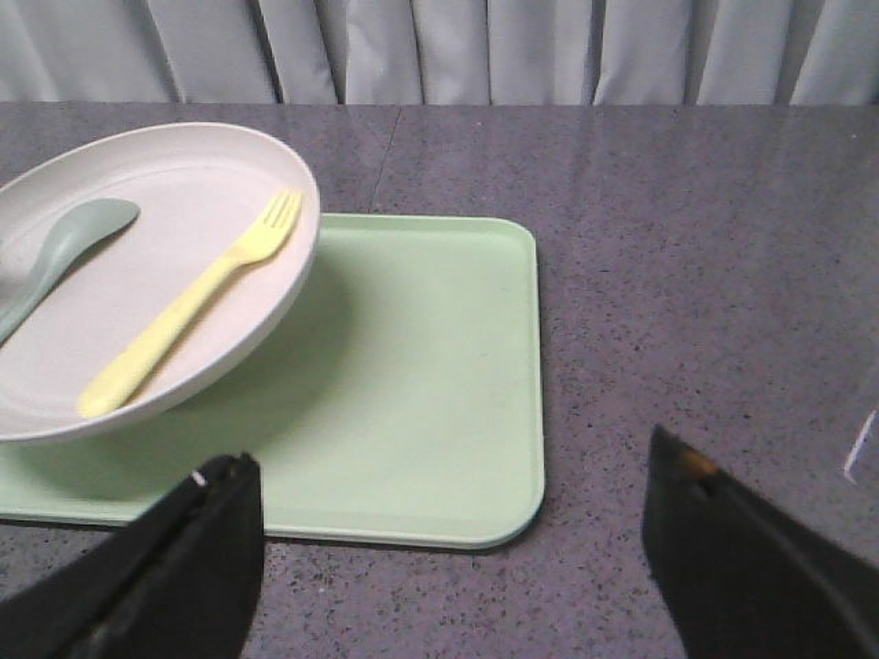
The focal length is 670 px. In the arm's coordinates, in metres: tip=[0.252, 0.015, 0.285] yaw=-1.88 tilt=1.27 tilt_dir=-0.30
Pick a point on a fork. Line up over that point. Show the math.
Fork: at (194, 306)
Where the gripper would land: below the image
Gap right in the image ≈ -0.145 m
Gap up in the image ≈ 0.230 m
Image right, in the arm's axes = (cos(yaw), sin(yaw)) = (cos(-1.88), sin(-1.88)) = (-0.304, -0.953)
Image up, in the arm's axes = (-sin(yaw), cos(yaw)) = (0.953, -0.304)
Move = gap right * image right + gap up * image up = -0.145 * (-0.304, -0.953) + 0.230 * (0.953, -0.304) = (0.263, 0.068) m
New position = tip + move = (0.252, 0.015) + (0.263, 0.068) = (0.515, 0.083) m
Length of the move = sqrt(0.263^2 + 0.068^2) = 0.272 m
Lined up already (within 0.02 m)? 0.272 >= 0.02, so no
